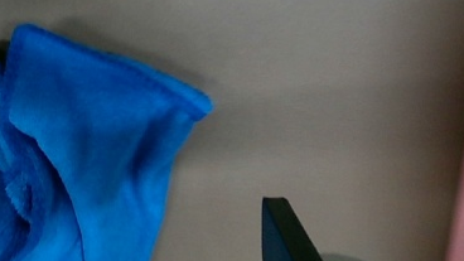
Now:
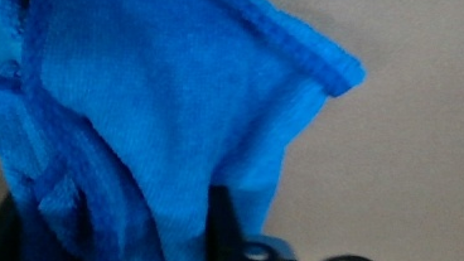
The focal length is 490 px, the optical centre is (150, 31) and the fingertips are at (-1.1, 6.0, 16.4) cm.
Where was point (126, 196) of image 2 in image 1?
[54, 187]
